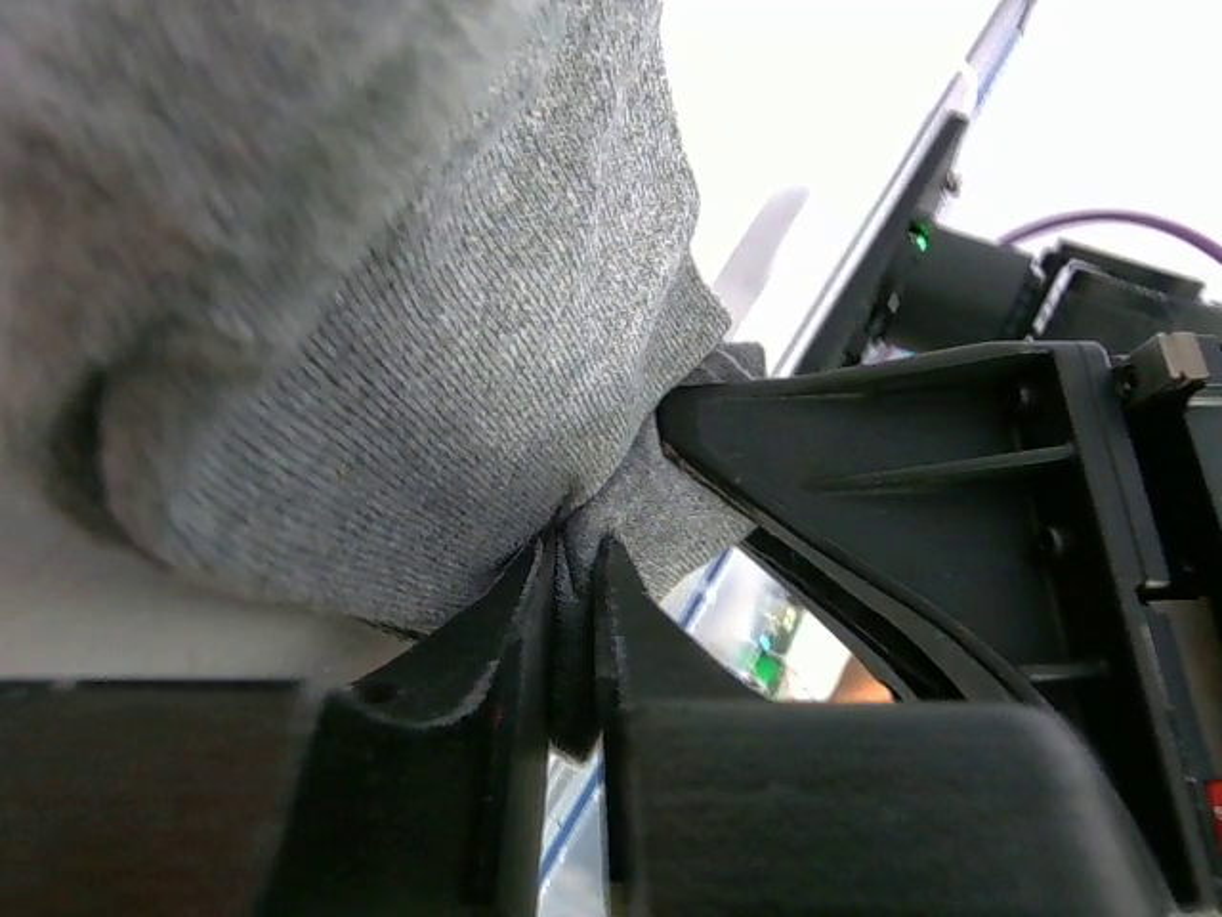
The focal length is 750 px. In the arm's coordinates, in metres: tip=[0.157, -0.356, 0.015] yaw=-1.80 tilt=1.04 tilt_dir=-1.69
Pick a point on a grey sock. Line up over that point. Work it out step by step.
Grey sock: at (382, 287)
Where the gripper would land: (578, 552)
Offset right in the picture: about -0.025 m
Offset up in the picture: about 0.071 m
Picture right, in the arm's axes = (cos(yaw), sin(yaw)) = (cos(-1.80), sin(-1.80)) = (-0.227, -0.974)
Picture up, in the arm's axes = (-sin(yaw), cos(yaw)) = (0.974, -0.227)
Move = offset right * picture right + offset up * picture up = -0.025 * (-0.227, -0.974) + 0.071 * (0.974, -0.227) = (0.075, 0.008) m
New position = tip + move = (0.157, -0.356) + (0.075, 0.008) = (0.232, -0.348) m
Distance to move = sqrt(0.075^2 + 0.008^2) = 0.075 m
Lined up already (within 0.02 m)? 0.075 >= 0.02, so no
